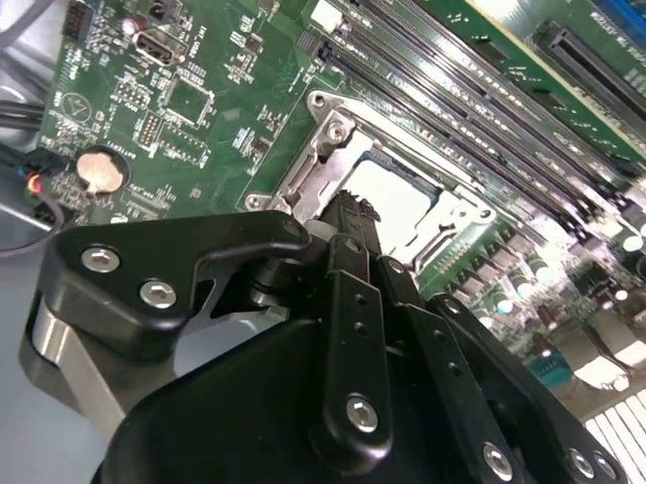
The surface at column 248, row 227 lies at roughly 10.1 cm from the camera.
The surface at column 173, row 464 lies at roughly 5.1 cm from the camera.
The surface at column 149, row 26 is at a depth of 14.6 cm.
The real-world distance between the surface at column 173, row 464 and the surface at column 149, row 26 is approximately 15.0 cm.
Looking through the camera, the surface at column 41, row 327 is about 7.1 cm away.
